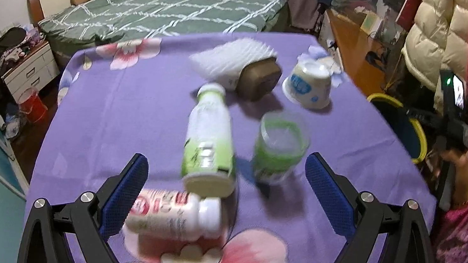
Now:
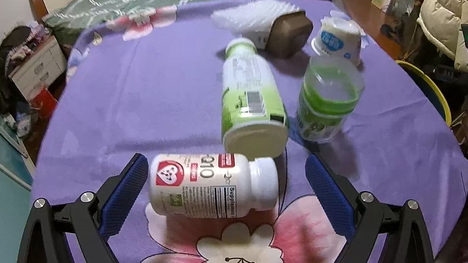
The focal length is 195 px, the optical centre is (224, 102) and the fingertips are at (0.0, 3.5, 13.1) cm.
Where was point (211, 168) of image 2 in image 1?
[169, 203]
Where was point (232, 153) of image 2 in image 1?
[188, 192]
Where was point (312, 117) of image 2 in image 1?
[261, 164]
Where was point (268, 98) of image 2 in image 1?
[219, 152]
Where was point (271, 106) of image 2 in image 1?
[220, 160]
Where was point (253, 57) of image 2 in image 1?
[216, 109]
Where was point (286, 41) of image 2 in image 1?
[254, 86]
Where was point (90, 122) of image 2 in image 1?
[78, 148]
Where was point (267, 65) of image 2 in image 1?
[226, 116]
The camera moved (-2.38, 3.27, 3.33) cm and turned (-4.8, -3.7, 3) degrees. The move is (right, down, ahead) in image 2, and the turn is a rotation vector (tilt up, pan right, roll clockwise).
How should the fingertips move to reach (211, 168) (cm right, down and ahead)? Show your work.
Match in image 1: (169, 203)
Lens distortion: too large to triangulate
Estimated depth ≈ 11.6 cm
Right of the camera ≈ -0.8 cm
Down from the camera ≈ 4.1 cm
From the fingertips = (right, down, depth) − fingertips = (-0.8, 4.1, 11.6) − (0.0, 3.5, 13.1) = (-0.8, 0.6, -1.5) cm
Is that point where the fingertips would close? yes
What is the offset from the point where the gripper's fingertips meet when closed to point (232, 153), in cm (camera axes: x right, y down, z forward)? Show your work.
Match in image 1: (188, 192)
Lens distortion: too large to triangulate
Estimated depth ≈ 14.3 cm
Right of the camera = (x − centre x) × depth / focal length = (232 − 224) × 14.3 / 195 = 0.6 cm
Down from the camera = (y − centre y) × depth / focal length = (153 − 102) × 14.3 / 195 = 3.7 cm
From the fingertips = (right, down, depth) − fingertips = (0.6, 3.7, 14.3) − (0.0, 3.5, 13.1) = (0.6, 0.2, 1.2) cm
Is that point where the fingertips would close? maybe
